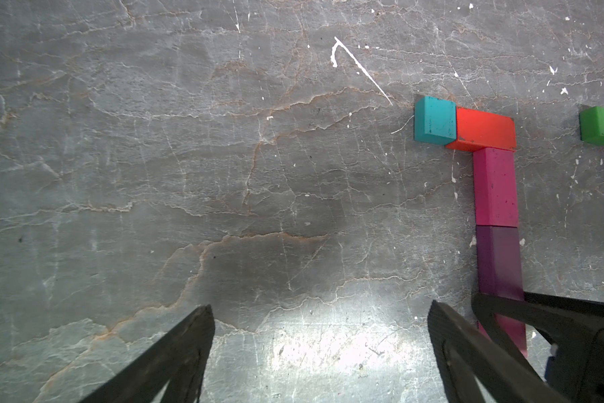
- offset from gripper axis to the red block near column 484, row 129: 0.137 m to the right, then 0.047 m up
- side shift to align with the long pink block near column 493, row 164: 0.143 m to the right
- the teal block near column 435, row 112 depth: 0.180 m
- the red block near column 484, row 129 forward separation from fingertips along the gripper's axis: 0.128 m
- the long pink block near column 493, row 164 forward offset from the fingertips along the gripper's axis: 0.114 m
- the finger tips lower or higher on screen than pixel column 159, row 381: higher
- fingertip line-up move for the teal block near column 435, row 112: 0.091 m to the right, then 0.060 m up
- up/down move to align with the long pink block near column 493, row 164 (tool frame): 0.023 m up
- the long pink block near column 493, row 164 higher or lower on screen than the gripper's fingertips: higher
